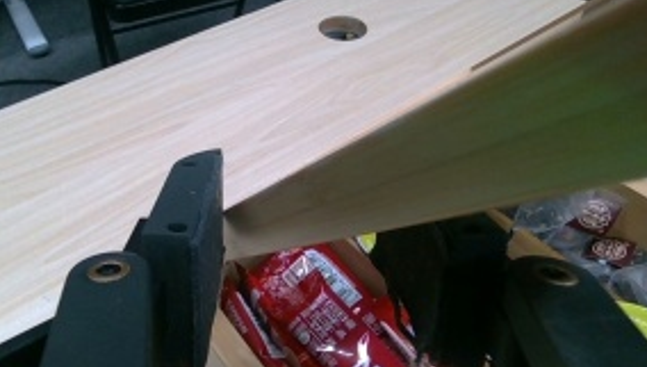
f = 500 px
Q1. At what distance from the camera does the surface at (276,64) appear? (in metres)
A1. 0.459 metres

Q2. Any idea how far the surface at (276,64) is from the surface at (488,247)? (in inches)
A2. 15.9 inches

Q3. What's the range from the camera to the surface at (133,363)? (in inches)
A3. 2.1 inches

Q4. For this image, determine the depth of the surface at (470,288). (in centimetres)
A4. 8.0 centimetres

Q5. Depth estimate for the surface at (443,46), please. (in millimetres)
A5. 496 millimetres

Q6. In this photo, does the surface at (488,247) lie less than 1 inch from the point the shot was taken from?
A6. no

